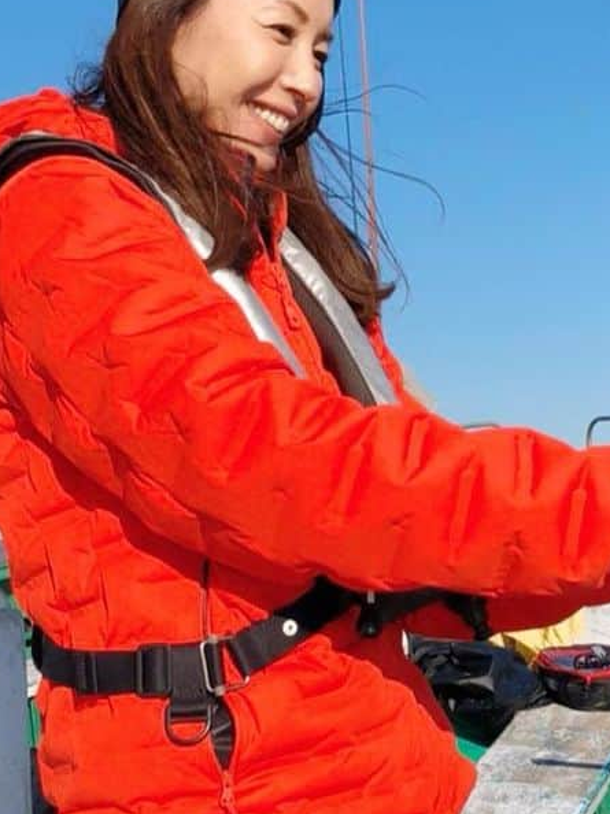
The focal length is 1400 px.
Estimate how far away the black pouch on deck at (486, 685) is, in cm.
376.8
